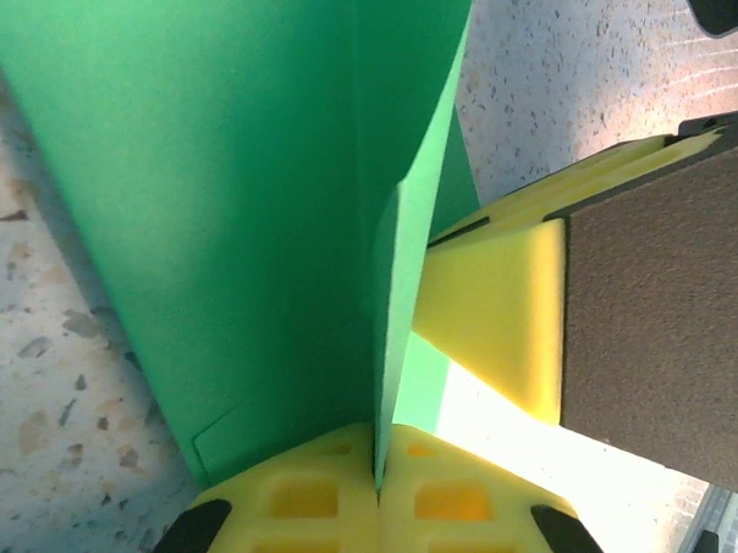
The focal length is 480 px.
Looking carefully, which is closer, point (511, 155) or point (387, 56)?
point (387, 56)

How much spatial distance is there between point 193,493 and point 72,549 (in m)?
0.018

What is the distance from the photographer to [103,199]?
0.064 meters

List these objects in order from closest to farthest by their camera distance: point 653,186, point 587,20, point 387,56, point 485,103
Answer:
point 653,186, point 387,56, point 485,103, point 587,20

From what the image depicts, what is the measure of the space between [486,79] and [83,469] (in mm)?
124

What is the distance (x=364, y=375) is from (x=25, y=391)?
5.8cm

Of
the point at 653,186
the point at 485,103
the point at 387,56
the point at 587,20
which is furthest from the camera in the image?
the point at 587,20

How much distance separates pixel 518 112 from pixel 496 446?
0.333 feet

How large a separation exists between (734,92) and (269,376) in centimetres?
43.3

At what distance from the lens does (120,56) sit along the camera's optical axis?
64mm

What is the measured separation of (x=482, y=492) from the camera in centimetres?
6.8

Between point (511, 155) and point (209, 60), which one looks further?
point (511, 155)

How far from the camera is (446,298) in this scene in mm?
91

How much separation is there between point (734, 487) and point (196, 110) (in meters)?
0.104

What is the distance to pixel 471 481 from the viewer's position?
70mm

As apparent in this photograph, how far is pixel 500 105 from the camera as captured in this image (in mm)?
134

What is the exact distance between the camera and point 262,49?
0.078 metres

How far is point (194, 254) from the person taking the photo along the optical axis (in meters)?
0.073

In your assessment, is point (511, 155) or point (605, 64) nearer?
point (511, 155)

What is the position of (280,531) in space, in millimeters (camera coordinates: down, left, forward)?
(32, 11, 58)

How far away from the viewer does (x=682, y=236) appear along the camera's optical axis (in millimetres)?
68

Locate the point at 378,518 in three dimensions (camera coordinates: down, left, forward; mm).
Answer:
(31, -1, 60)

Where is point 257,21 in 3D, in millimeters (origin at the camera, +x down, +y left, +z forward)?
(-42, 18, 77)
